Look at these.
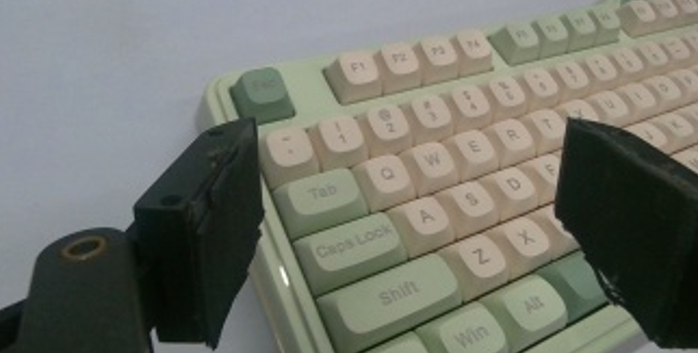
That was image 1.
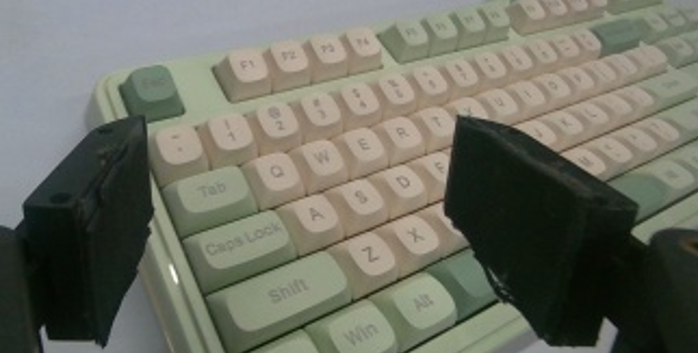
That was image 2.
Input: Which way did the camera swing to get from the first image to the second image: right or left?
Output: right
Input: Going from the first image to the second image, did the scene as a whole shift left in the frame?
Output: yes
